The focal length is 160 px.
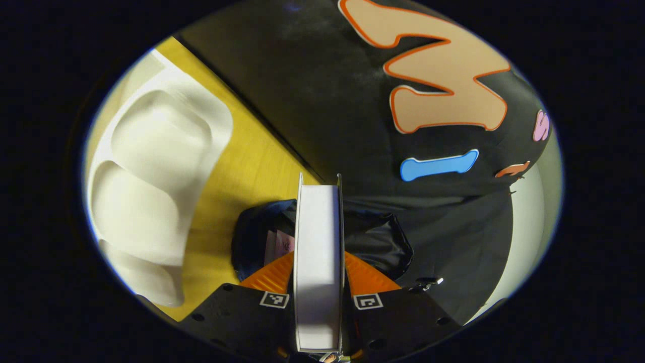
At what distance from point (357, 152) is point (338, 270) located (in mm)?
335

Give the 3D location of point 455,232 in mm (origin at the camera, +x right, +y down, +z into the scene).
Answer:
(892, 360, 765)

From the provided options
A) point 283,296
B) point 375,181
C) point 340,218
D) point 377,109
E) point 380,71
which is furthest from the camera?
point 375,181

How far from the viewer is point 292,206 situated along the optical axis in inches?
15.00

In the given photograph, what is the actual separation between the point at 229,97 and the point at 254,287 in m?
0.399

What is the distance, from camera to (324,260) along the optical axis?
105 millimetres

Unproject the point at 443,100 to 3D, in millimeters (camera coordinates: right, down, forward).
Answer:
(204, -163, 177)

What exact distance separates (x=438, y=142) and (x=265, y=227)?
18.01 inches

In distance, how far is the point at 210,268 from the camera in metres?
0.222

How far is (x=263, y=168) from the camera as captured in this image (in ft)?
1.331

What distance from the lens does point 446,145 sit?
0.297 metres

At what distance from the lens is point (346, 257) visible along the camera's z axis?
0.123 m

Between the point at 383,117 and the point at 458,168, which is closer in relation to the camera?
the point at 383,117

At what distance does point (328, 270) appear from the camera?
100mm

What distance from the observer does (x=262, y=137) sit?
387mm

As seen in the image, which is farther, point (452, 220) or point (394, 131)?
point (452, 220)

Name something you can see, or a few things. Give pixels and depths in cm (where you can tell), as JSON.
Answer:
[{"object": "yellow table", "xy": [247, 171], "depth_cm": 35.7}, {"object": "dark blue schoolbag", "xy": [378, 242], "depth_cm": 32.7}, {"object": "book", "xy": [318, 252], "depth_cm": 10.9}, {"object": "white moulded bookshelf", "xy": [156, 171]}]

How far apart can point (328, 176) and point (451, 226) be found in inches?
36.61
